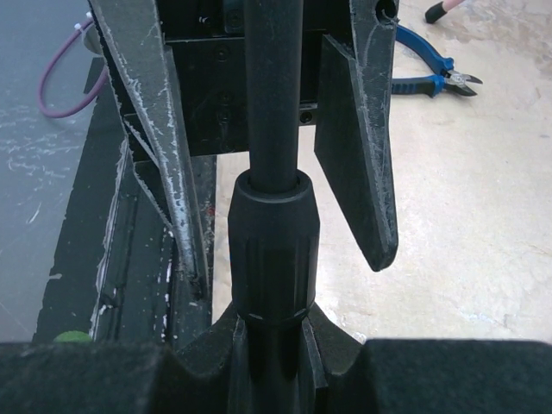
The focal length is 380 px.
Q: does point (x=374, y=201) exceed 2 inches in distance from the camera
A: Yep.
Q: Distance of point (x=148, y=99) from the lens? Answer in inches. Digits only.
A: 4.1
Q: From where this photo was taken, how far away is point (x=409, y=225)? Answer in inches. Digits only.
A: 14.4
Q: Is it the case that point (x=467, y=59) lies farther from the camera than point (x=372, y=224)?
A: Yep.
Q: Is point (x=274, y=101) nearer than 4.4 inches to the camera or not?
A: Yep.
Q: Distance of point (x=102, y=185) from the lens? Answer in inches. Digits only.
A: 15.4
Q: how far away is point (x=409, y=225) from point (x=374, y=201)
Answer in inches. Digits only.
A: 10.9
